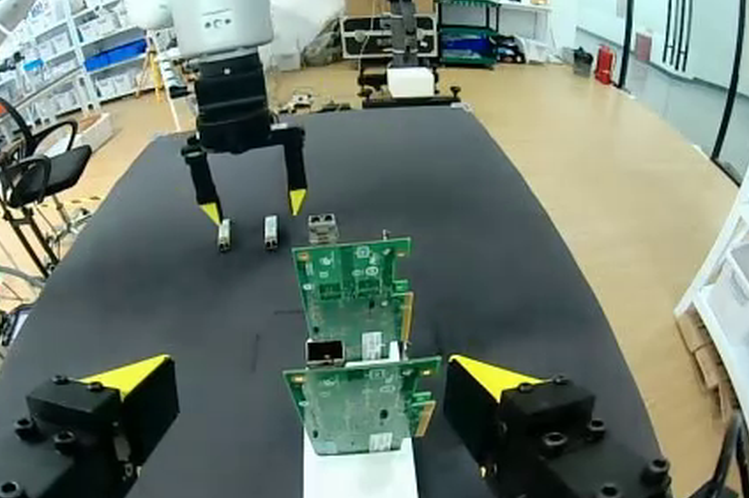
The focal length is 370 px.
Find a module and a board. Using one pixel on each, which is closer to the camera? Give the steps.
Module: at (354, 297), depth ≈ 22.8 cm
Board: at (366, 407), depth ≈ 16.7 cm
Depths: 16.7 < 22.8
Answer: board
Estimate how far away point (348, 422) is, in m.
0.180
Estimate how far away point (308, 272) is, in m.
0.214
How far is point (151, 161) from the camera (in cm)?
66.2
